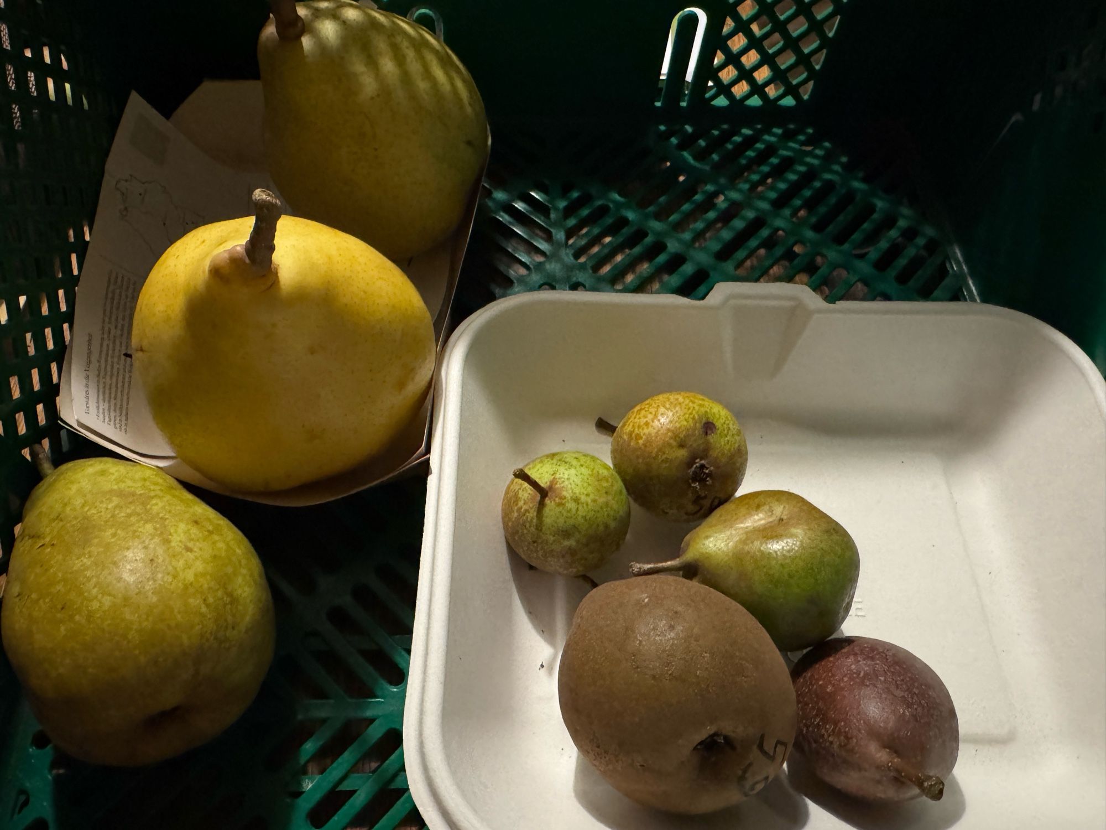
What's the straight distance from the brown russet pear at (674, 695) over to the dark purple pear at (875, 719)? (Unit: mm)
69

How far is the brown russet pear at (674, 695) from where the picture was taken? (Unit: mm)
292

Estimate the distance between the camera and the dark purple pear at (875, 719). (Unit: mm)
316

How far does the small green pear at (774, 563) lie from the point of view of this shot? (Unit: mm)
338

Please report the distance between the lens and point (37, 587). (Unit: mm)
306

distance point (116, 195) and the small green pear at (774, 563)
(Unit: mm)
297

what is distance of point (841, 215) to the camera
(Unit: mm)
490

